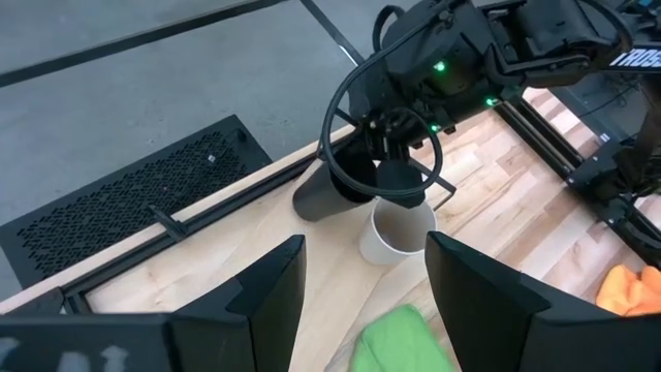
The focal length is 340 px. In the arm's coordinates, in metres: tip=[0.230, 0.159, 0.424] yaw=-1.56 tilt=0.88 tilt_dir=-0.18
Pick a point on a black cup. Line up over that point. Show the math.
Black cup: at (325, 196)
Going straight down, the gripper lands at: (276, 345)
Offset right in the picture ≈ 0.040 m
Offset up in the picture ≈ 0.165 m
Picture right, in the arm's axes = (cos(yaw), sin(yaw)) = (cos(-1.56), sin(-1.56)) = (0.011, -1.000)
Picture up, in the arm's axes = (-sin(yaw), cos(yaw)) = (1.000, 0.011)
Move = offset right × picture right + offset up × picture up = 0.040 × (0.011, -1.000) + 0.165 × (1.000, 0.011) = (0.165, -0.038) m
Goal = tip + move = (0.230, 0.159) + (0.165, -0.038) = (0.395, 0.121) m
Length of the move = √(0.165² + (-0.038)²) = 0.169 m
Lined up before the move (within 0.02 m)? 0.169 ≥ 0.02, so no
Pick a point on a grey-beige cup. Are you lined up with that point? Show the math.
Grey-beige cup: at (398, 237)
Going straight down, the gripper lands at: (276, 345)
Offset right in the picture ≈ 0.158 m
Offset up in the picture ≈ 0.139 m
Picture right, in the arm's axes = (cos(yaw), sin(yaw)) = (cos(-1.56), sin(-1.56)) = (0.011, -1.000)
Picture up, in the arm's axes = (-sin(yaw), cos(yaw)) = (1.000, 0.011)
Move = offset right × picture right + offset up × picture up = 0.158 × (0.011, -1.000) + 0.139 × (1.000, 0.011) = (0.141, -0.156) m
Goal = tip + move = (0.230, 0.159) + (0.141, -0.156) = (0.371, 0.003) m
Length of the move = √(0.141² + (-0.156)²) = 0.210 m
Lined up (within 0.02 m)? 0.210 ≥ 0.02, so no
